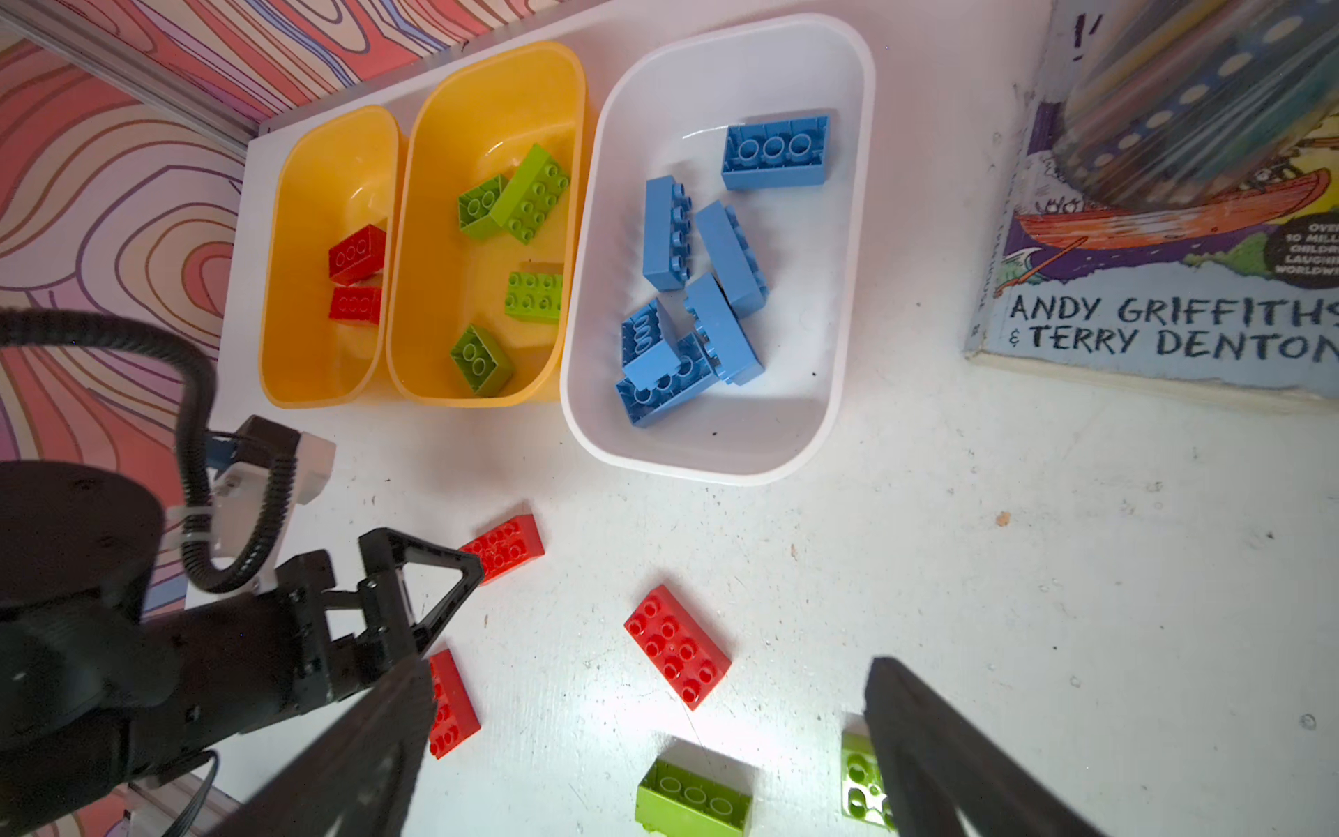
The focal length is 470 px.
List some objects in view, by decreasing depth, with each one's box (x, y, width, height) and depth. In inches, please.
1. yellow plastic bin: [259, 106, 146, 302]; 18.6 in
2. red toy brick: [328, 225, 58, 61]; 17.9 in
3. red toy brick: [329, 287, 52, 38]; 17.4 in
4. green toy brick: [458, 175, 50, 66]; 15.8 in
5. yellow plastic bin: [387, 43, 203, 364]; 15.7 in
6. green toy brick: [451, 324, 63, 72]; 14.9 in
7. green toy brick: [490, 144, 80, 100]; 14.3 in
8. green toy brick: [504, 272, 58, 52]; 14.2 in
9. blue toy brick: [643, 176, 49, 116]; 12.2 in
10. blue toy brick: [616, 333, 103, 94]; 12.1 in
11. blue toy brick: [722, 116, 107, 74]; 11.8 in
12. red toy brick: [625, 585, 105, 124]; 11.3 in
13. blue toy brick: [697, 202, 72, 117]; 11.2 in
14. blue toy brick: [684, 273, 79, 112]; 11.2 in
15. blue toy brick: [621, 300, 60, 90]; 11.0 in
16. green toy brick: [842, 732, 53, 99]; 9.5 in

